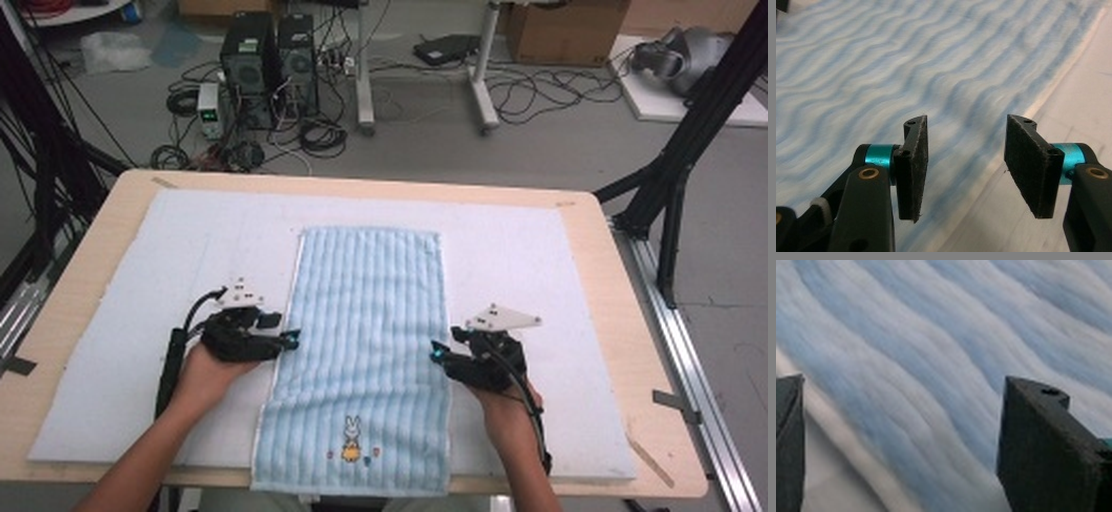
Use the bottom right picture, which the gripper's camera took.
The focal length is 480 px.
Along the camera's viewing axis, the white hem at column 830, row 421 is 11.7 cm out.
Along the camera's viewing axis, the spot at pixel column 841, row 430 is 11.7 cm out.
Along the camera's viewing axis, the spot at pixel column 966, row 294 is 15.2 cm out.
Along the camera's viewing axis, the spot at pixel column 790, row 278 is 13.8 cm out.
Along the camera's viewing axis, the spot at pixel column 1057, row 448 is 8.0 cm out.
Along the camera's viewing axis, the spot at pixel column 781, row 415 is 7.7 cm out.
